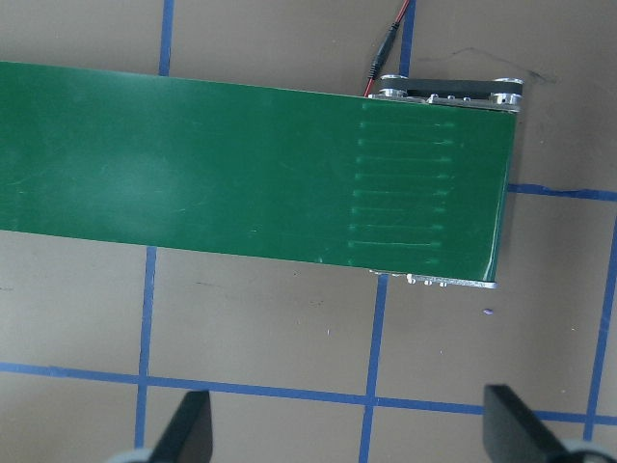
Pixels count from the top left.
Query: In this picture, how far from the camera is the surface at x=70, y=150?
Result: About 0.390 metres
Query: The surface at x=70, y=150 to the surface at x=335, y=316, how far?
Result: About 0.297 metres
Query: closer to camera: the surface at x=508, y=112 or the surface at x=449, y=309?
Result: The surface at x=508, y=112
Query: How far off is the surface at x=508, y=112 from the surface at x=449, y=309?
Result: About 0.204 metres
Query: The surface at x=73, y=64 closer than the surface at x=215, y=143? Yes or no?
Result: No
